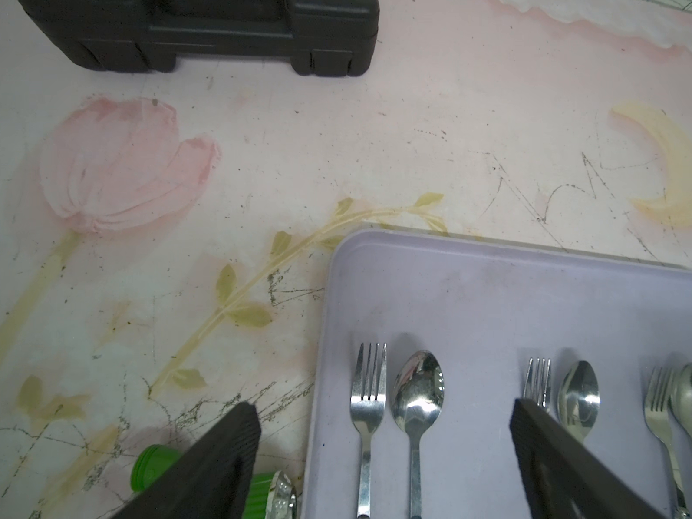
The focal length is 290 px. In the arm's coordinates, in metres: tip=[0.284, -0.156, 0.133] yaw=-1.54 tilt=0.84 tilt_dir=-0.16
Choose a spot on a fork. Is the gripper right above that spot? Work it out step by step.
Fork: pixel (371, 373)
Spot straight below the gripper: (353, 392)
Error right in the image ~ 0.012 m
Error up in the image ~ 0.012 m
Image right, in the arm's axes = (cos(yaw), sin(yaw)) = (cos(-1.54), sin(-1.54)) = (0.031, -1.000)
Image up, in the arm's axes = (-sin(yaw), cos(yaw)) = (1.000, 0.031)
Move = error right * image right + error up * image up = 0.012 * (0.031, -1.000) + 0.012 * (1.000, 0.031) = (0.012, -0.012) m
New position = tip + move = (0.284, -0.156) + (0.012, -0.012) = (0.296, -0.168) m
Distance to move = sqrt(0.012**2 + (-0.012)**2) = 0.017 m
Lined up (within 0.02 m)? 0.017 < 0.02, so yes
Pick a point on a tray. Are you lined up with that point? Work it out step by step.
Tray: pixel (487, 304)
Spot straight below the gripper: (353, 392)
Error right in the image ~ 0.108 m
Error up in the image ~ 0.060 m
Image right, in the arm's axes = (cos(yaw), sin(yaw)) = (cos(-1.54), sin(-1.54)) = (0.031, -1.000)
Image up, in the arm's axes = (-sin(yaw), cos(yaw)) = (1.000, 0.031)
Move = error right * image right + error up * image up = 0.108 * (0.031, -1.000) + 0.060 * (1.000, 0.031) = (0.063, -0.106) m
New position = tip + move = (0.284, -0.156) + (0.063, -0.106) = (0.347, -0.262) m
Distance to move = sqrt(0.063**2 + (-0.106)**2) = 0.123 m
Lined up (within 0.02 m)? 0.123 >= 0.02, so no
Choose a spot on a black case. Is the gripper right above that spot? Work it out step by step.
Black case: pixel (122, 34)
Spot straight below the gripper: (353, 392)
Error right in the image ~ -0.170 m
Error up in the image ~ 0.218 m
Image right, in the arm's axes = (cos(yaw), sin(yaw)) = (cos(-1.54), sin(-1.54)) = (0.031, -1.000)
Image up, in the arm's axes = (-sin(yaw), cos(yaw)) = (1.000, 0.031)
Move = error right * image right + error up * image up = -0.170 * (0.031, -1.000) + 0.218 * (1.000, 0.031) = (0.213, 0.177) m
New position = tip + move = (0.284, -0.156) + (0.213, 0.177) = (0.497, 0.021) m
Distance to move = sqrt(0.213**2 + 0.177**2) = 0.277 m
Lined up (within 0.02 m)? 0.277 >= 0.02, so no
